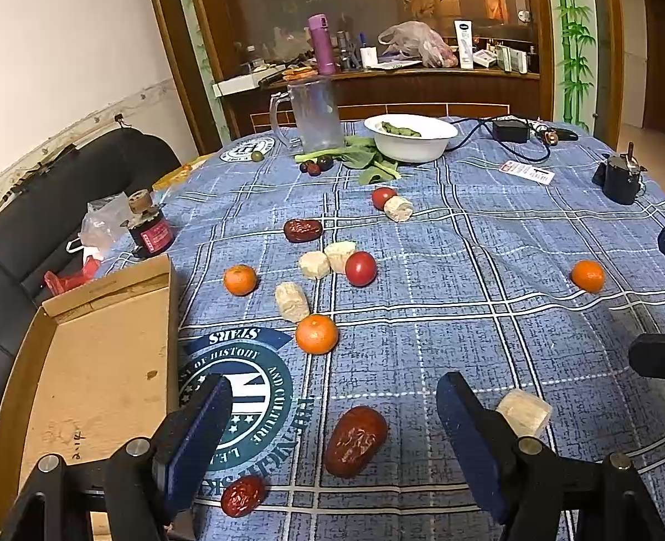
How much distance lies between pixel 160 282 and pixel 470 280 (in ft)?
1.11

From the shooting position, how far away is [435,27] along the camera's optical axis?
0.96m

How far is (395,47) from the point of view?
1.01 m

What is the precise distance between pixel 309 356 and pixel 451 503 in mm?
156

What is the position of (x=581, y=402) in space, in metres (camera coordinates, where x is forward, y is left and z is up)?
(0.180, -0.176, -0.091)

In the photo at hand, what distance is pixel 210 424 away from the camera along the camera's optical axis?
0.09m

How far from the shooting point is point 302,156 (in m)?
0.59

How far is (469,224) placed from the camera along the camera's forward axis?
14.22 inches

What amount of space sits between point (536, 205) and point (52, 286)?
1023 millimetres

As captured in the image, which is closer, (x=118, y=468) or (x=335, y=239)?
(x=118, y=468)

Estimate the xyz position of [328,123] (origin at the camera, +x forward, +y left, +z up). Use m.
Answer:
(0.564, 0.007, 0.258)

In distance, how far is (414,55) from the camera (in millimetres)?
962

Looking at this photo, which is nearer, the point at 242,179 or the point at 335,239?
the point at 335,239

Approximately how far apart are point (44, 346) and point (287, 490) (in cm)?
34.6

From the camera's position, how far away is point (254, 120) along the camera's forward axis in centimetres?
128.7

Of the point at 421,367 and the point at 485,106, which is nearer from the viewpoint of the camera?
the point at 421,367

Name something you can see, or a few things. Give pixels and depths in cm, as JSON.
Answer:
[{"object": "red jar", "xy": [151, 234], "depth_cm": 42.8}, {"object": "adapter", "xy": [511, 130], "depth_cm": 54.7}, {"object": "small date", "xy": [243, 496], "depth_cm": 16.8}, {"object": "large red date", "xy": [355, 440], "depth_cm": 18.3}, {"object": "tomato", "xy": [360, 269], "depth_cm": 30.7}, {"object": "empty cardboard tray", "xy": [91, 384], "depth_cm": 25.6}]

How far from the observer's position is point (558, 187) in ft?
1.34
